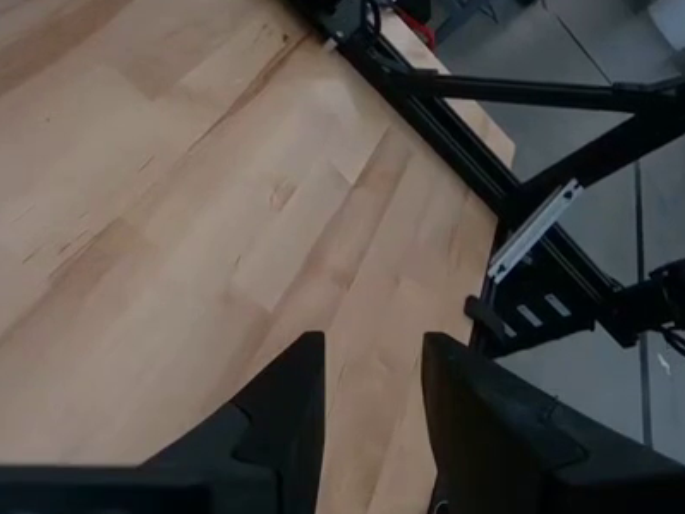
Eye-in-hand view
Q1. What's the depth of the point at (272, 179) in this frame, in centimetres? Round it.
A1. In this image, the depth of the point at (272, 179) is roughly 50 centimetres.

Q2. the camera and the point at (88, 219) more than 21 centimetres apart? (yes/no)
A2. Yes

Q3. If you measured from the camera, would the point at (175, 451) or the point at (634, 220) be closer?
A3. Between the point at (175, 451) and the point at (634, 220), the one more in the foreground is the point at (175, 451).

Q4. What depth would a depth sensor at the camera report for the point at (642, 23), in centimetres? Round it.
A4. From the lens, the point at (642, 23) is about 526 centimetres away.

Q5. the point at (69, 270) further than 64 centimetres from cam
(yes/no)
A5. No

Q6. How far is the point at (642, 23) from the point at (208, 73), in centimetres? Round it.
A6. Between the point at (642, 23) and the point at (208, 73), the distance is 594 centimetres.

